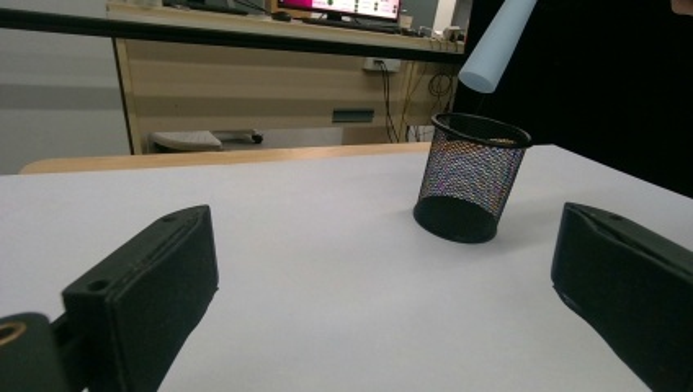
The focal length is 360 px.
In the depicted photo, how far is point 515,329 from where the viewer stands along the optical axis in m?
0.23

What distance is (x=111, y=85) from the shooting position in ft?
3.81

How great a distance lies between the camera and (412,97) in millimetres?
1709

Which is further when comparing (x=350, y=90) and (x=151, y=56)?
(x=350, y=90)

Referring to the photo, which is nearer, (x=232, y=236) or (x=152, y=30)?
(x=232, y=236)

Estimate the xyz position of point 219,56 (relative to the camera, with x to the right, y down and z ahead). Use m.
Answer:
(-0.464, -0.510, 1.288)

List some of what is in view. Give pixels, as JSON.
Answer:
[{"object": "distant monitor", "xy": [340, 5]}]

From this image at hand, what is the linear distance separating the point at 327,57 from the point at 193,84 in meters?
0.53

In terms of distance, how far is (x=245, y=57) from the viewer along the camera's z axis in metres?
1.33

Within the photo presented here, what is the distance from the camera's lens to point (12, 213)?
0.28 metres

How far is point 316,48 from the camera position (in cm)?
111.4

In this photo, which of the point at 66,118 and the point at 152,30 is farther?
the point at 66,118

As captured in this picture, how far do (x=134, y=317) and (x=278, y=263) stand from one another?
20.8 centimetres

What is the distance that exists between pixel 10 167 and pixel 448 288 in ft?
4.76

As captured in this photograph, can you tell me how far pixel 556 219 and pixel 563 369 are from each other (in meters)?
0.22

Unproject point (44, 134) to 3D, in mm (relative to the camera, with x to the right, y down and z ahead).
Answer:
(-971, -197, 1131)

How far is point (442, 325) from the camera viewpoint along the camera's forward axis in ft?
0.75

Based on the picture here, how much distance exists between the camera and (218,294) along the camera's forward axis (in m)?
0.23
